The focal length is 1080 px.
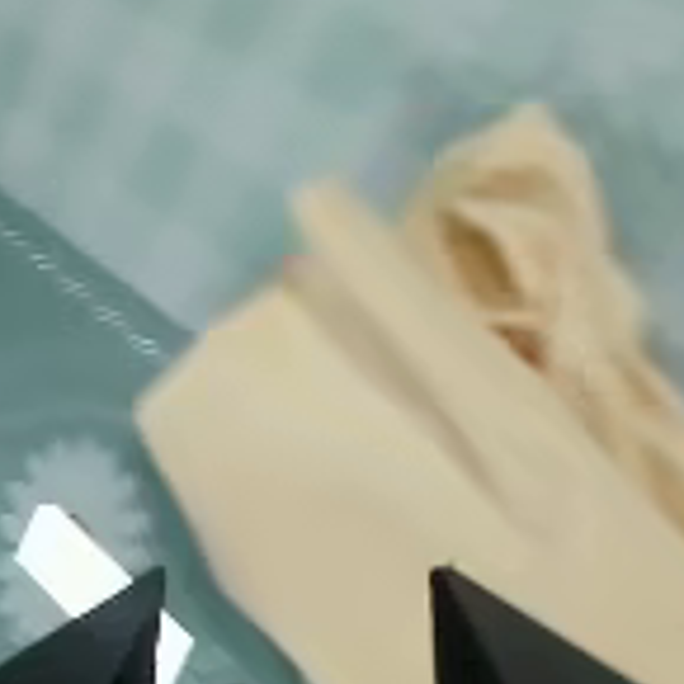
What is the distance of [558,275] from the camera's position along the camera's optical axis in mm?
384

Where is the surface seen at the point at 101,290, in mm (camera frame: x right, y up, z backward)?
(-121, 26, -541)

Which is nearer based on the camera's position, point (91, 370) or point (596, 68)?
point (596, 68)

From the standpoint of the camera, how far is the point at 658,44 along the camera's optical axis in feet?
1.249

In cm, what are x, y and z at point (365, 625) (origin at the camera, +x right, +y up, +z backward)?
(0.9, -10.8, -40.8)

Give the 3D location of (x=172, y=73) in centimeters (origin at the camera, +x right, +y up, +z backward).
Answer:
(-8.1, 12.9, -52.0)

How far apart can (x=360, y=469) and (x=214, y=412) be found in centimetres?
7.3

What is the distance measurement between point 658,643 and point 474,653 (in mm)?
228

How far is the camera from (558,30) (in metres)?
0.403

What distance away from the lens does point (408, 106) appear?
1.444 feet

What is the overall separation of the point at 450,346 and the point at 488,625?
22.8cm

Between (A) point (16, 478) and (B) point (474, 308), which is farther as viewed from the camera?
(A) point (16, 478)

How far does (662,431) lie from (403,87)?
173 mm

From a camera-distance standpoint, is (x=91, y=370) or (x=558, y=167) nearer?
(x=558, y=167)

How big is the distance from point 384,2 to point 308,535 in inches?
8.59

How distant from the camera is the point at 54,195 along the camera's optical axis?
22.30 inches

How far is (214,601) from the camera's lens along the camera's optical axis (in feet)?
1.594

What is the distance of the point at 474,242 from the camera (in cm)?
39.7

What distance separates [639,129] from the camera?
15.07 inches

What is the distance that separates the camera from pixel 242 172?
19.28 inches

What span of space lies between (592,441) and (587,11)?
153mm
